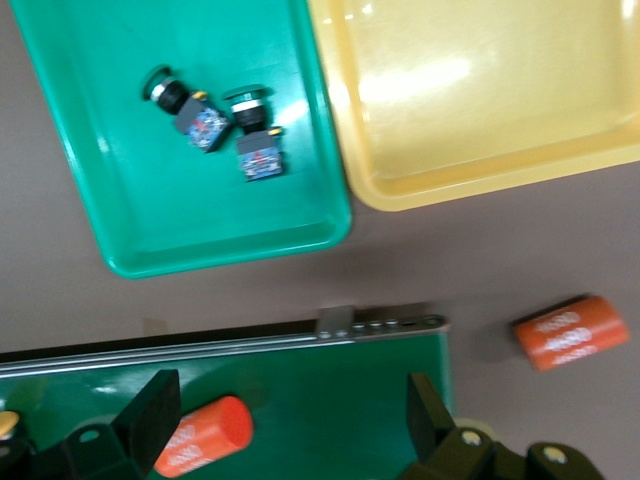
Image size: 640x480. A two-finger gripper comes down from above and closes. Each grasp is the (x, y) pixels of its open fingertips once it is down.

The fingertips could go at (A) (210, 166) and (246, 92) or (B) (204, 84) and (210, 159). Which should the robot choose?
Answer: B

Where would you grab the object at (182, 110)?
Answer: [[172, 142], [207, 67]]

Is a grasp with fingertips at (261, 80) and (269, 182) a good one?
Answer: Yes

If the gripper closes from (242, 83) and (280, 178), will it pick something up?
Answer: Yes

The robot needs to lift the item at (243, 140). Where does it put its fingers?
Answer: [[243, 82], [271, 180]]

